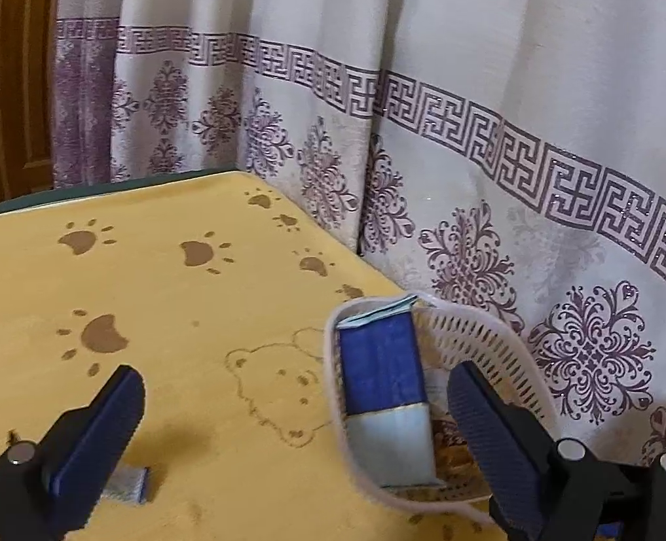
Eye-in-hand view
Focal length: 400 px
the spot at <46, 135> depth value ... 93.5 centimetres
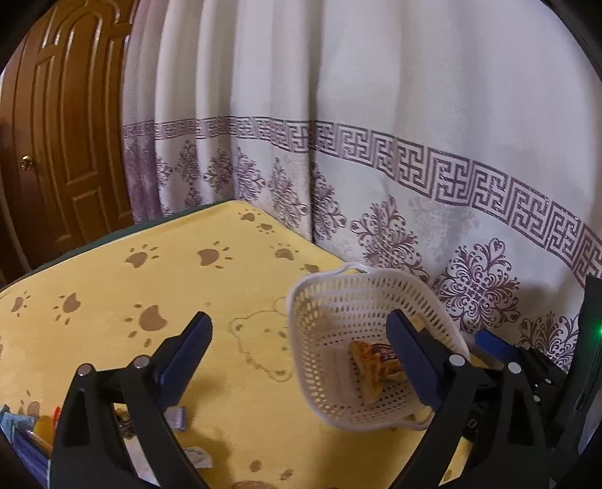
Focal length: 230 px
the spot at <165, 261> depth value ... 33.4 centimetres
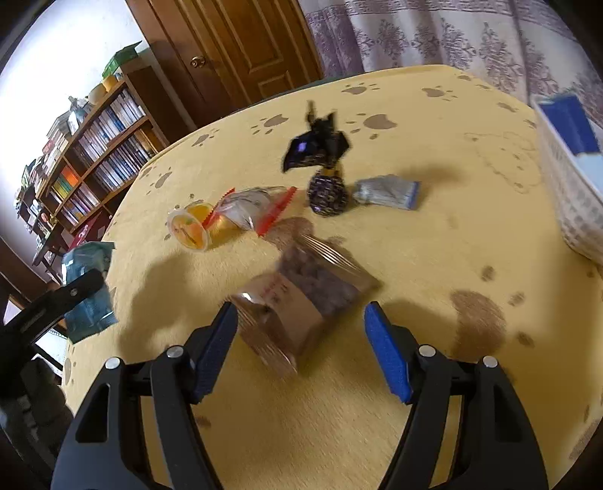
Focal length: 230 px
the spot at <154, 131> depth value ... 93.2 centimetres
